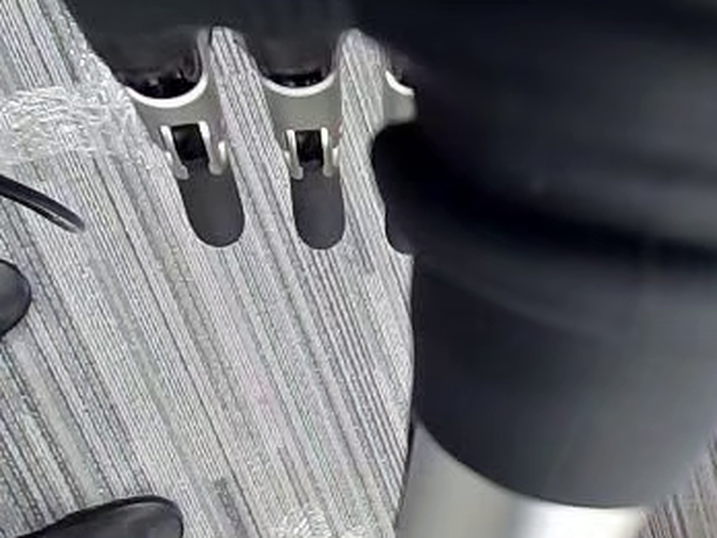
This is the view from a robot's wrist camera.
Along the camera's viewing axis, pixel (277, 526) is 61.3 cm out.
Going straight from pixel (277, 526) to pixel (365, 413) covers 14.7 cm.
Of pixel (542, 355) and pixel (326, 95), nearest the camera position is pixel (542, 355).
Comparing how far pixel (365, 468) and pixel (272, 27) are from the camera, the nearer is pixel (272, 27).
